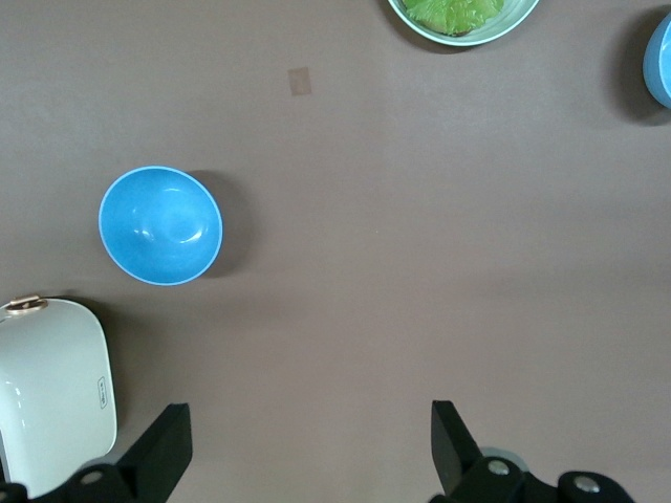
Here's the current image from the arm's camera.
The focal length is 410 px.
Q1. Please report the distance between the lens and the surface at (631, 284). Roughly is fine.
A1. 0.55 m.

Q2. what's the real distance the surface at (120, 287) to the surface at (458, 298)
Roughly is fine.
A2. 0.44 m.

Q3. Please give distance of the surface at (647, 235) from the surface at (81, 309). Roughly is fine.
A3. 0.73 m.

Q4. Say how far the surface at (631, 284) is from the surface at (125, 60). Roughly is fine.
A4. 0.70 m.

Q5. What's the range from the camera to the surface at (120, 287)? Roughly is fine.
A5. 0.52 m.

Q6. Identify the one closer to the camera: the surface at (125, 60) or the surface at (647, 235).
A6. The surface at (125, 60).

